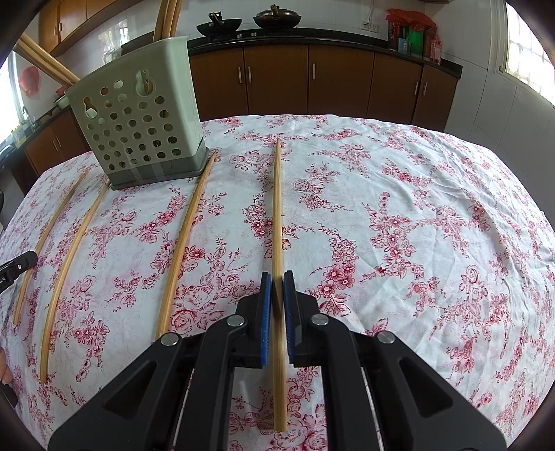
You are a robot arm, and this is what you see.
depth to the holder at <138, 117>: 14.7 cm
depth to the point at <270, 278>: 11.6 cm
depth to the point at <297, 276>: 13.3 cm
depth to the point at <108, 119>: 13.8 cm
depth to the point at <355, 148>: 23.9 cm
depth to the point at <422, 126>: 122.2 cm
